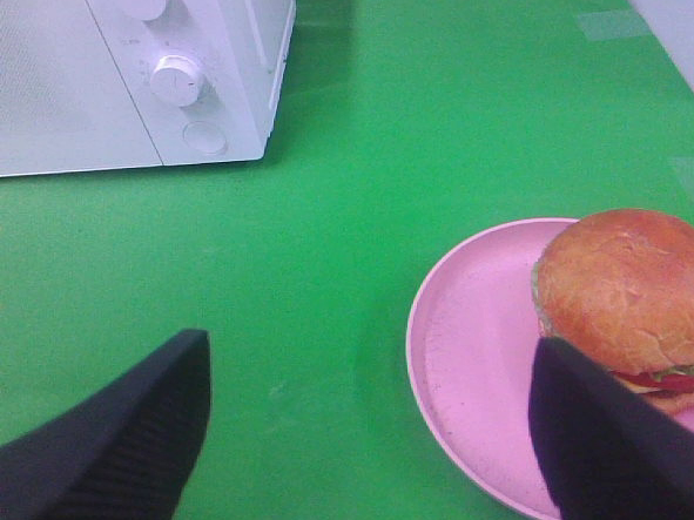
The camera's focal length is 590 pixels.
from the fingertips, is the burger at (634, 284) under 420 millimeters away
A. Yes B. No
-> A.
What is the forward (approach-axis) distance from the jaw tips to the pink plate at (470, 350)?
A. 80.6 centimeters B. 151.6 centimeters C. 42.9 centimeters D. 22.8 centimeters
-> D.
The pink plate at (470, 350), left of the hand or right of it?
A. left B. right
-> B.
